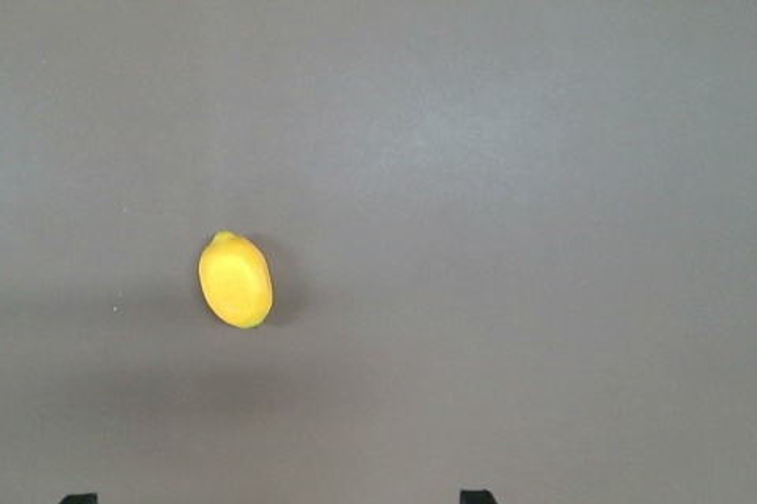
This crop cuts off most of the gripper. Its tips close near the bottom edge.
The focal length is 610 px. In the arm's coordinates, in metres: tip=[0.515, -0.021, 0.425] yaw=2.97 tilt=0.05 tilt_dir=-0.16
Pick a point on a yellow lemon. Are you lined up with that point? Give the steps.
Yellow lemon: pixel (237, 286)
Where the gripper would land: (328, 290)
Gap right in the picture ≈ -0.079 m
Gap up in the picture ≈ 0.010 m
Picture right, in the arm's axes = (cos(yaw), sin(yaw)) = (cos(2.97), sin(2.97)) = (-0.985, 0.171)
Picture up, in the arm's axes = (-sin(yaw), cos(yaw)) = (-0.171, -0.985)
Move = gap right × picture right + gap up × picture up = -0.079 × (-0.985, 0.171) + 0.010 × (-0.171, -0.985) = (0.076, -0.023) m
Target = tip + move = (0.515, -0.021) + (0.076, -0.023) = (0.591, -0.044) m
Length of the move = √(0.076² + (-0.023)²) = 0.079 m
Lined up (within 0.02 m)? 0.079 ≥ 0.02, so no
